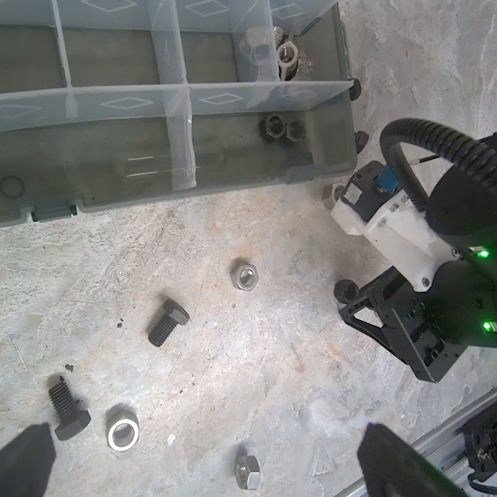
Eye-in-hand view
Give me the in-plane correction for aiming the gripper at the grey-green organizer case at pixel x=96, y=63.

left by 8.2 cm, up by 9.4 cm

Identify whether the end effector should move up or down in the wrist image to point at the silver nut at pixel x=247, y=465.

down

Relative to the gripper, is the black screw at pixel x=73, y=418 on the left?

yes

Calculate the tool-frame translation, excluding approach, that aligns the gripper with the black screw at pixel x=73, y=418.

left by 9.4 cm, down by 11.9 cm

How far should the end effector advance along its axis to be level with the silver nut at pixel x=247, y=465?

11.7 cm

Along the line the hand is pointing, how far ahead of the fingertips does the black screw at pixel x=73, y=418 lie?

10.2 cm

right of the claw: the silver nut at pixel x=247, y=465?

yes

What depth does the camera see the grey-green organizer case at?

25.3 cm

